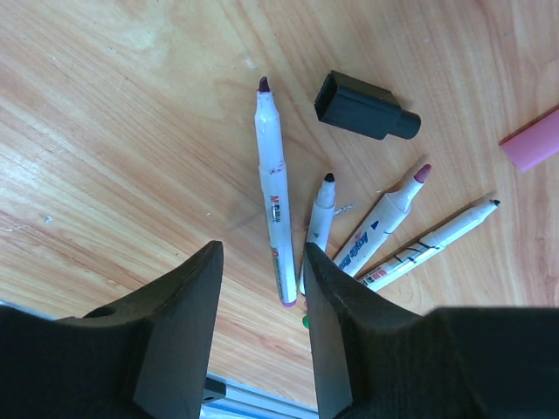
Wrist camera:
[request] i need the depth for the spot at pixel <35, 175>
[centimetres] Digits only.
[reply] 12.5
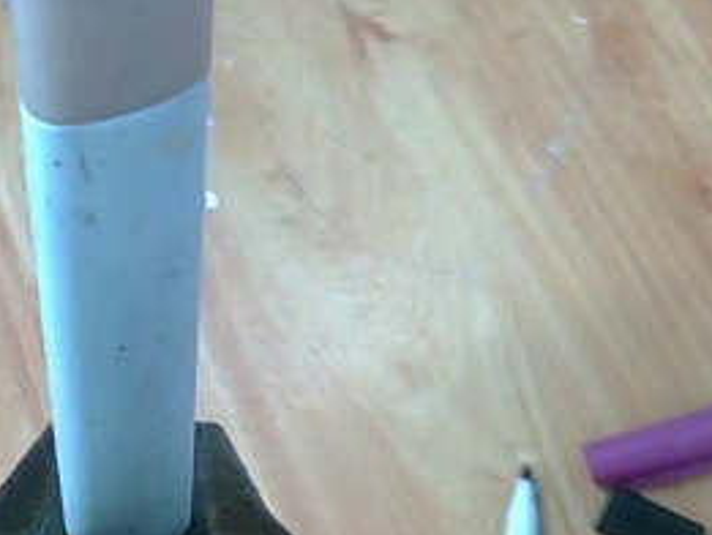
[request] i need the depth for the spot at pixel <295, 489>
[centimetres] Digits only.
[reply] 30.0
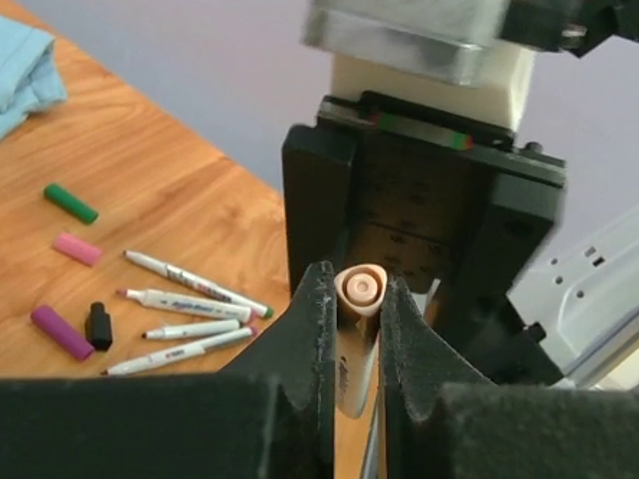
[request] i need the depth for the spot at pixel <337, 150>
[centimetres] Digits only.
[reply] 16.3
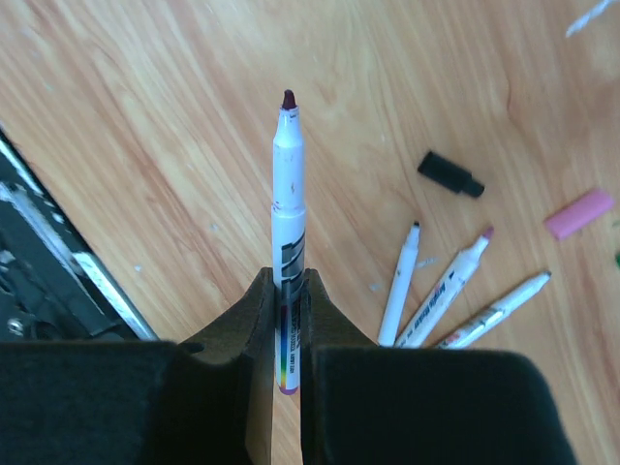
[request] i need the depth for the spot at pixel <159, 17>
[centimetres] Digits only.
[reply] 18.4
